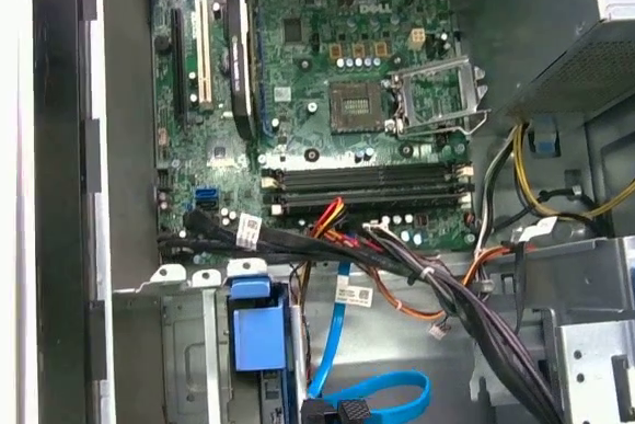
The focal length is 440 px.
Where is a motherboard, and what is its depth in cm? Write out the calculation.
Pixel: (304, 95)
Endpoints: (156, 118), (478, 118)
Size in pixels = 478 - 156 = 322 px
Physical size ≈ 24.8 cm
Depth = focal length · physical size / size in pixels = 440 · 24.8 / 322 = 33.9 cm
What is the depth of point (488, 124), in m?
0.34
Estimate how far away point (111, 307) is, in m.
0.18
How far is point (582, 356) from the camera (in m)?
0.19
